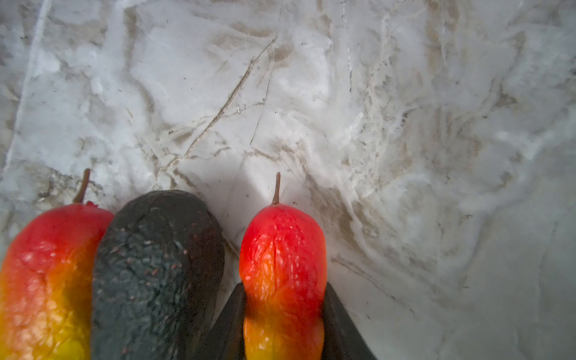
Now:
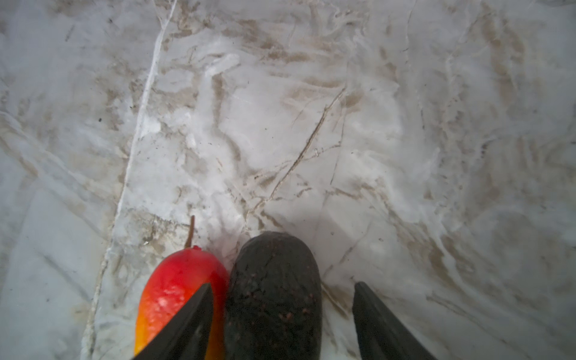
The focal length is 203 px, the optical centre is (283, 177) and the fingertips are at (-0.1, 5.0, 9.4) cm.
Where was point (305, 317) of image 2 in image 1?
[173, 275]
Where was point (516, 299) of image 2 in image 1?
[410, 261]
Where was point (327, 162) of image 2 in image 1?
[248, 120]
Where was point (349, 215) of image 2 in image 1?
[266, 177]
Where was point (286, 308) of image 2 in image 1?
[154, 265]
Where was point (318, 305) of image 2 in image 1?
[201, 263]
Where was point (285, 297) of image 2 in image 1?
[154, 254]
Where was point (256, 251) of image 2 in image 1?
[134, 205]
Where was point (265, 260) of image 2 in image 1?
[139, 214]
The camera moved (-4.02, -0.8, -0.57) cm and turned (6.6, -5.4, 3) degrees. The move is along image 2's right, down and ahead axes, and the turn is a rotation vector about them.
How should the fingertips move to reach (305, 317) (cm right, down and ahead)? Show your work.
In image 1: (173, 275)
Lens distortion: small
With the camera's turn undone = (173, 275) rotated by (-6.6, 5.4, -3) degrees = (196, 306)
Shift in x = 196 - 305 = -109 px
Pixels from centre = 196 - 283 = -87 px
Depth = (focal length * move right - pixels from centre * move ahead) / shift = (203 * (-4.02) - (-87) * (-0.57)) / (-109) = (-816.06 - 49.59) / (-109) = -865.65 / (-109) = 7.9 cm
Right of the camera: about 0.9 cm
Down from the camera: about 5.1 cm
Offset = (right, down, depth) - fingertips = (0.9, 5.1, 7.9) - (-0.1, 5.0, 9.4) = (1.0, 0.1, -1.5) cm
Would the fingertips close on that exact spot? yes
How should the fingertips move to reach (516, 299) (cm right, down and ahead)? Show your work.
In image 1: (410, 261)
Lens distortion: small
With the camera's turn undone = (410, 261) rotated by (-6.6, 5.4, -3) degrees = (453, 289)
Shift in x = 453 - 516 = -63 px
Pixels from centre = 453 - 283 = 170 px
Depth = (focal length * move right - pixels from centre * move ahead) / shift = (203 * (-4.02) - 170 * (-0.57)) / (-63) = (-816.06 - (-96.9)) / (-63) = -719.16 / (-63) = 11.4 cm
Right of the camera: about 13.1 cm
Down from the camera: about 6.5 cm
Offset = (right, down, depth) - fingertips = (13.1, 6.5, 11.4) - (-0.1, 5.0, 9.4) = (13.2, 1.5, 2.0) cm
Would the fingertips close on that exact spot? no
